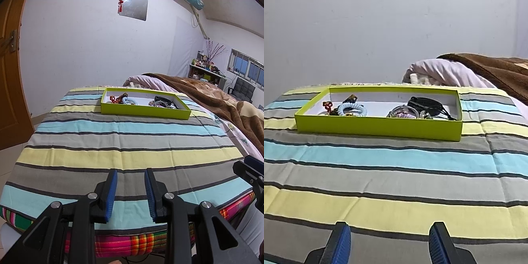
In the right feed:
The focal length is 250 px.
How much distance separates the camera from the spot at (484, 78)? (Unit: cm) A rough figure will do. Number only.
73
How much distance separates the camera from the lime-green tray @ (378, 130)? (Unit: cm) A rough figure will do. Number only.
37
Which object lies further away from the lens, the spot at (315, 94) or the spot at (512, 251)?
spot at (315, 94)
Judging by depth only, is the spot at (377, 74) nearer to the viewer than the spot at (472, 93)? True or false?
false
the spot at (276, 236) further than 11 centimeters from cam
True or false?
true
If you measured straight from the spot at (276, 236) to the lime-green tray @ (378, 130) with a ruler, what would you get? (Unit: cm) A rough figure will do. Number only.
22
